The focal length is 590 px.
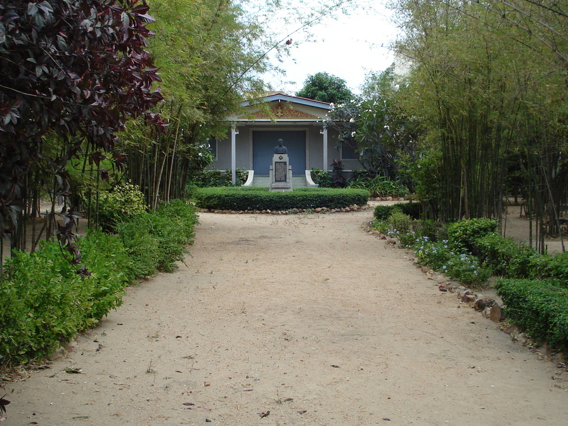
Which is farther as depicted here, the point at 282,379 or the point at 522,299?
the point at 522,299

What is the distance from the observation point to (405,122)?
1462 cm

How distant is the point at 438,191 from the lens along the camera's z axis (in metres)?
10.1

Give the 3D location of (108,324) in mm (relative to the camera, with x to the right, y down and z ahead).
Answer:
(-1448, 918, 4958)

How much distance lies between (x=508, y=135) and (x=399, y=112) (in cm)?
623

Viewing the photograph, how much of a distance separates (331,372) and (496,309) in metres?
2.01

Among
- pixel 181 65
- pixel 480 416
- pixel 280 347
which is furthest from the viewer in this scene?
pixel 181 65

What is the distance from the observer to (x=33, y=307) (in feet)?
12.4

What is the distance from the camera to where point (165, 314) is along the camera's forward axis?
5.36 metres

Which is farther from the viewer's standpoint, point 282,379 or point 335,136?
point 335,136

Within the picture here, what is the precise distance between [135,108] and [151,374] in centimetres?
176

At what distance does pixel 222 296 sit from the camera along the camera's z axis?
6197 millimetres

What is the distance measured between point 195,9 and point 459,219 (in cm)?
519

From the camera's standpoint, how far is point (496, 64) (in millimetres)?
6464

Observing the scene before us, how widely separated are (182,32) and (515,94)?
11.8ft

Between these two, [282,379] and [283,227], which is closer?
[282,379]

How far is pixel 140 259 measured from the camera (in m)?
6.62

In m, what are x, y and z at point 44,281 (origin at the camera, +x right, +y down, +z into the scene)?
(-1.58, 0.45, 3.96)

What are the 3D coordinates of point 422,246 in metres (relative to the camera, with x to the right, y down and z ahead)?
(2.01, 0.49, 8.56)

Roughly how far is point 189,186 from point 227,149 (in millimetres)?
8184

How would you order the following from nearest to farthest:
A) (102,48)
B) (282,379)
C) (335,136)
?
(102,48), (282,379), (335,136)

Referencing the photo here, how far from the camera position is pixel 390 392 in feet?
11.9

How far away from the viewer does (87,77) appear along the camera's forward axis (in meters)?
2.60
